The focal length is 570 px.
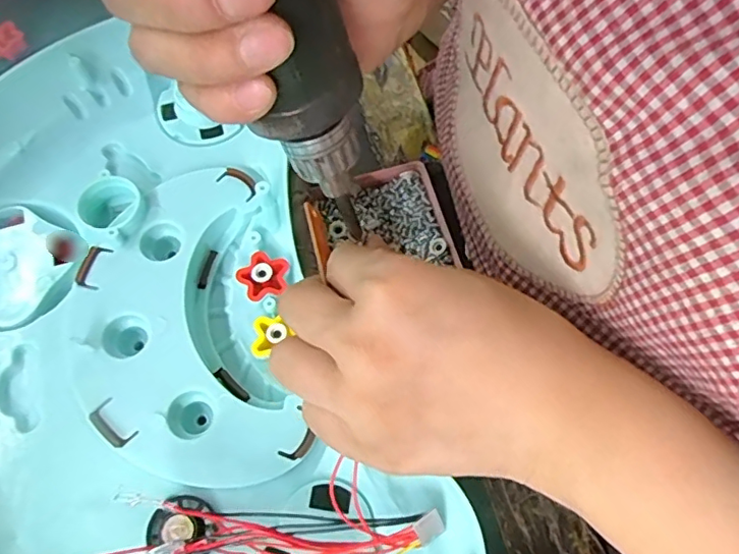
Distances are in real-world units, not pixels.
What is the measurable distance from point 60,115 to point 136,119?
0.038 meters

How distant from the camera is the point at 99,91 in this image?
0.317m

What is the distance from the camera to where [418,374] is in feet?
0.591

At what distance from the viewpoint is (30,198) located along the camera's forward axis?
0.301 m

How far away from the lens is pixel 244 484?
0.794 feet

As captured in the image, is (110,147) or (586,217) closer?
(586,217)

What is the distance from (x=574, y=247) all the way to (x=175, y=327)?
181 mm

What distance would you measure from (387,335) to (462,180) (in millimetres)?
108

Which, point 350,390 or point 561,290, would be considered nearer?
point 350,390

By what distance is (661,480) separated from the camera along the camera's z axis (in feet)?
0.548

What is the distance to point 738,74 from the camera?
124mm

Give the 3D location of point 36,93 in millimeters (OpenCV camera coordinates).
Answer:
(-175, -96, 298)

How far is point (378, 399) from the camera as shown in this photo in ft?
0.597

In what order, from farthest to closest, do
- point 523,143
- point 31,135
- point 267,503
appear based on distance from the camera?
point 31,135
point 267,503
point 523,143

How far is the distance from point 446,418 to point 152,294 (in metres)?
0.162

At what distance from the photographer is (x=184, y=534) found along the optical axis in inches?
8.97

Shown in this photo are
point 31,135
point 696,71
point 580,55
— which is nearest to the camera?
point 696,71

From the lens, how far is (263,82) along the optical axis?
0.163 meters

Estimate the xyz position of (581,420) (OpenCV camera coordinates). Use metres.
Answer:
(0.066, 0.044, 0.176)

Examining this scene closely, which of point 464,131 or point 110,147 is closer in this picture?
point 464,131

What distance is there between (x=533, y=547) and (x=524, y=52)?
224 millimetres

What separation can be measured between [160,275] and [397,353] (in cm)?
15.1

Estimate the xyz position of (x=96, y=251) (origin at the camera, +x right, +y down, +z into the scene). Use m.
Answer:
(-0.136, -0.013, 0.282)
